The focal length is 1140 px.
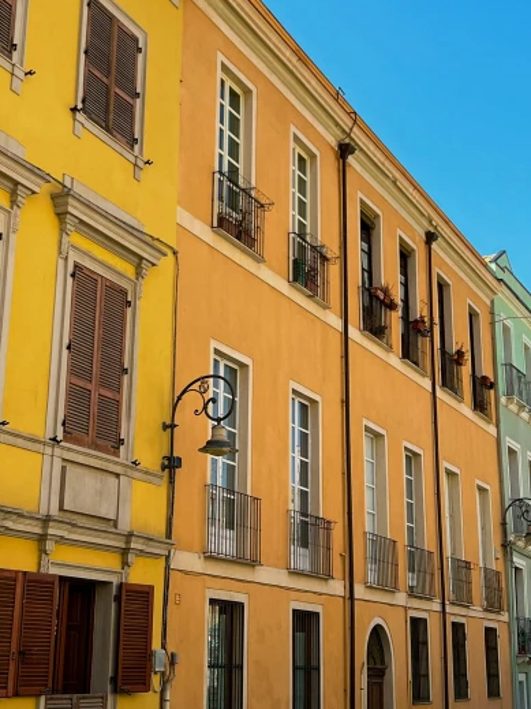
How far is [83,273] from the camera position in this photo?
12014 mm

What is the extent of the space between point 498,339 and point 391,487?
392 inches

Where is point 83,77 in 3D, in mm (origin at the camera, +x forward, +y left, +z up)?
(12411, 2009, 3066)

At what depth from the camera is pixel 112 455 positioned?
12.2m

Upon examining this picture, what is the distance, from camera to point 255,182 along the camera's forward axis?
16.3m

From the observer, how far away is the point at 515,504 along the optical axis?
92.6 feet

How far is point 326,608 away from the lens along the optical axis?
1711 cm

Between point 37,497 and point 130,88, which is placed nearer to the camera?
point 37,497

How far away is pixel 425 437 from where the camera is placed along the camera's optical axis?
22.5 meters

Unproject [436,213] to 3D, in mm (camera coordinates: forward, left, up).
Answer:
(24472, -3676, 3030)

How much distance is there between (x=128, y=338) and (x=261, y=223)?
4.21 meters

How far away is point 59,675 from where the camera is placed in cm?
1135

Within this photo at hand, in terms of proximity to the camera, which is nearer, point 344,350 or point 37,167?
point 37,167

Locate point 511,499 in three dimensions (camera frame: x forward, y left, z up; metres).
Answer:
(28.48, -6.06, -3.56)

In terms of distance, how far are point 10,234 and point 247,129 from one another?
6373mm

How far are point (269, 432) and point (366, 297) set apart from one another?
17.1 feet

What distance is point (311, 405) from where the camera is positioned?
694 inches

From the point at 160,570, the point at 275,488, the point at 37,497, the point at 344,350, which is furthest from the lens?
the point at 344,350

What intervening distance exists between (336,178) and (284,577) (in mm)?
7121

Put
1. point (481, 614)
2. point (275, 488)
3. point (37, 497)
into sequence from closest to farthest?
point (37, 497) → point (275, 488) → point (481, 614)

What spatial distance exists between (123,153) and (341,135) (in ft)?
24.3

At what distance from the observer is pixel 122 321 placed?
1270cm
